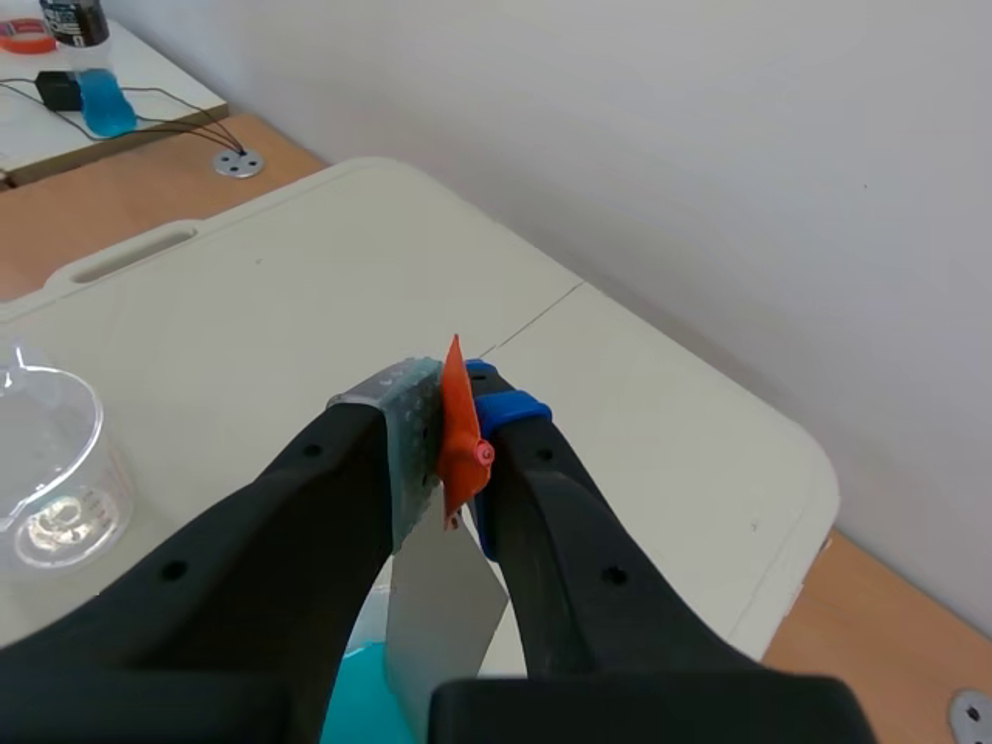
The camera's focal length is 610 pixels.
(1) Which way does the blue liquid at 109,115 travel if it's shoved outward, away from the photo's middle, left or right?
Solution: left
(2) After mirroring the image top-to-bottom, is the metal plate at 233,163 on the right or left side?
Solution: left
